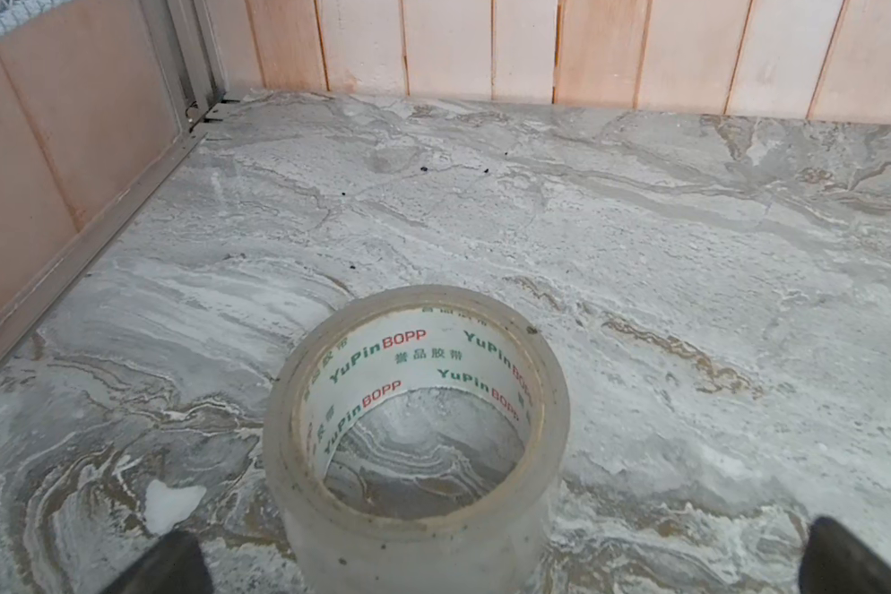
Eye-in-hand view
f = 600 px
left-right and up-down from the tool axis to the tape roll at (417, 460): Left 32 millimeters; down 93 millimeters
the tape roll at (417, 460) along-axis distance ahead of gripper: 100 millimeters
